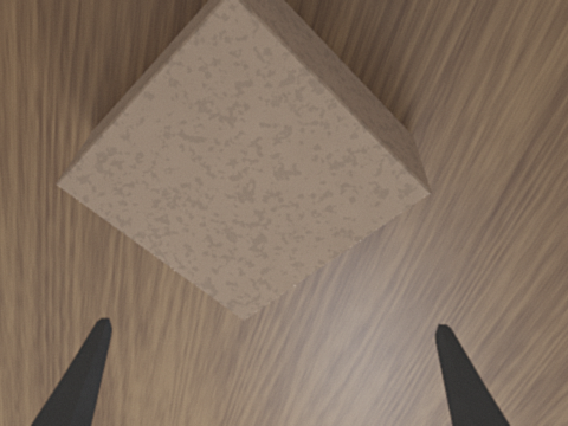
what depth is the box at column 247, row 155 at

21.2 cm

Depth reading at point column 27, row 116?

26.0 cm

Which is further into the scene, point column 232, row 89 or point column 418, row 114?

point column 418, row 114

i need the depth for point column 547, row 227

28.7 cm

Is point column 446, row 322 or is point column 541, row 135 the farther one from the camera?

point column 446, row 322

